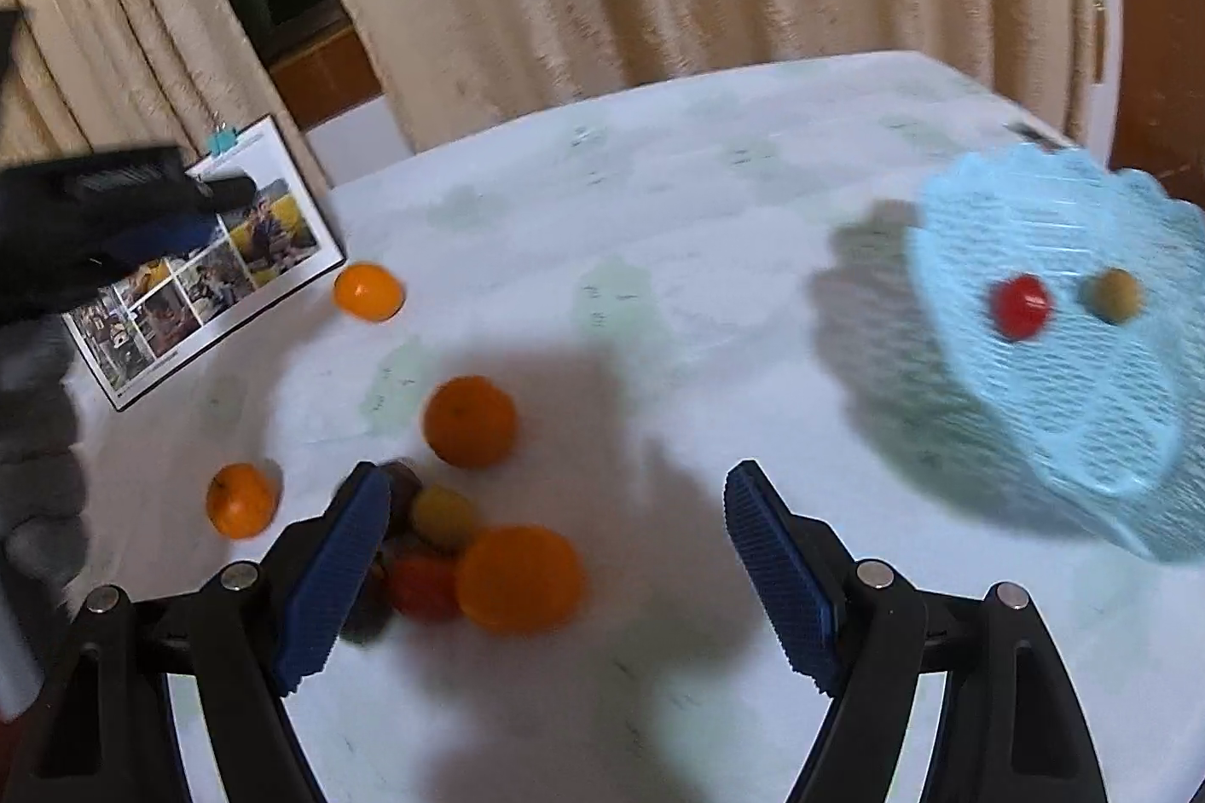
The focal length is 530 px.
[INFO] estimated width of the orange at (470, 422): 0.039 m
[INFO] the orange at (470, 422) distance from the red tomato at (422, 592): 0.069 m
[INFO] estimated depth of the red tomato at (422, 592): 0.163 m
